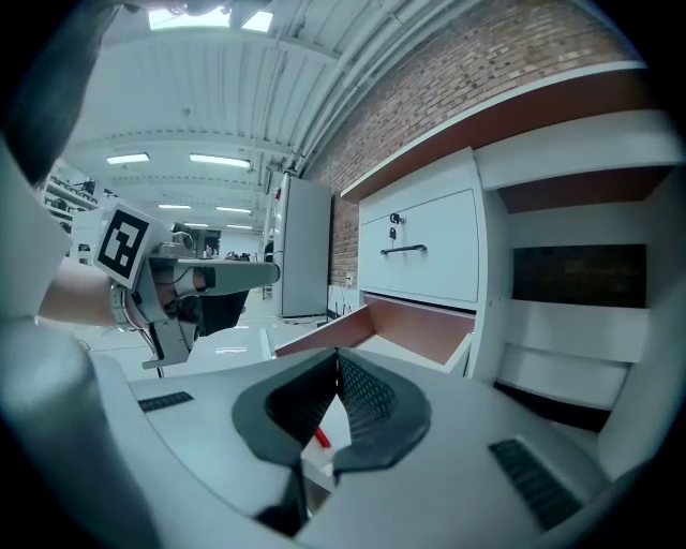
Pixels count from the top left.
point column 358, row 132 observed depth (metres) = 1.43
point column 341, row 141 depth from viewpoint (metres) = 1.78
distance point column 444, row 346 to point column 341, row 141 (metres) = 2.36
point column 223, row 197 distance from point column 331, row 242 (metres) = 4.72
point column 223, row 197 vs point column 203, row 163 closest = point column 203, row 163
